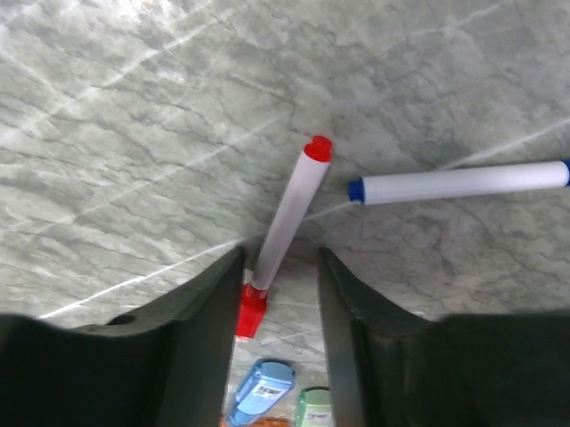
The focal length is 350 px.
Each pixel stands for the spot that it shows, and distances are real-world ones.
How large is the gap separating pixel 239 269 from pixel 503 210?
0.105m

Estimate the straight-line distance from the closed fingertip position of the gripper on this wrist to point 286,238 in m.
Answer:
0.015

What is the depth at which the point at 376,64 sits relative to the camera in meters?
0.101

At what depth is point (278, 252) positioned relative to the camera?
0.141 meters

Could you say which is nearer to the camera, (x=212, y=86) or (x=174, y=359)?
(x=174, y=359)

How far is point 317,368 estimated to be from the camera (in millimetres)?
214

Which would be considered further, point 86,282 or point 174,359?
point 86,282

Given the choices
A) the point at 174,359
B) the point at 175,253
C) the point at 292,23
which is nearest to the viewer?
the point at 174,359

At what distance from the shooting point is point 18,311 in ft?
0.577

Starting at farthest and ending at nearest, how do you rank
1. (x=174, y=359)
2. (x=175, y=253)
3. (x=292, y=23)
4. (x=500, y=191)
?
(x=175, y=253)
(x=500, y=191)
(x=292, y=23)
(x=174, y=359)

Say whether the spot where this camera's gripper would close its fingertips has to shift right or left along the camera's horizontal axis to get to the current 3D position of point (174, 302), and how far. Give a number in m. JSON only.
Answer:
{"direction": "left", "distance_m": 0.024}

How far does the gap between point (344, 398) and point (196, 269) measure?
104 millimetres

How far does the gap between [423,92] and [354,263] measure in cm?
7.8

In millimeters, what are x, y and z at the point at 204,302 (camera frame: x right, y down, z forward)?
(-22, 22, 87)

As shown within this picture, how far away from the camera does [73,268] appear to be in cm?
15.5

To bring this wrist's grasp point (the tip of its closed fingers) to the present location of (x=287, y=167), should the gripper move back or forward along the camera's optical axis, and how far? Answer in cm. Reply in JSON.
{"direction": "back", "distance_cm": 2.6}

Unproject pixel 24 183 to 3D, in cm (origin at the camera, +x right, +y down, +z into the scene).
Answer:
(-9.8, -1.0, 12.6)

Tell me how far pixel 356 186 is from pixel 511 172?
52mm

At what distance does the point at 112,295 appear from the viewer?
0.168m

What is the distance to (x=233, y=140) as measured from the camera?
0.381 ft

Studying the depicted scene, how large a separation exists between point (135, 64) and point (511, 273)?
17.3cm

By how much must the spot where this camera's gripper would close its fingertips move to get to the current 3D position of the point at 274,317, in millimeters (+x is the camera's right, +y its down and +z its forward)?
(-3, 36, 30)

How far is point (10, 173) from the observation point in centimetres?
12.3

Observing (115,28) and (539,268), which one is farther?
(539,268)

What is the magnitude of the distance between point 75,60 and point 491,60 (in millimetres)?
120

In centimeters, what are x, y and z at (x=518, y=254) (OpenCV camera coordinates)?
(10.0, 1.9, 15.2)

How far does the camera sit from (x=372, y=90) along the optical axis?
106 millimetres
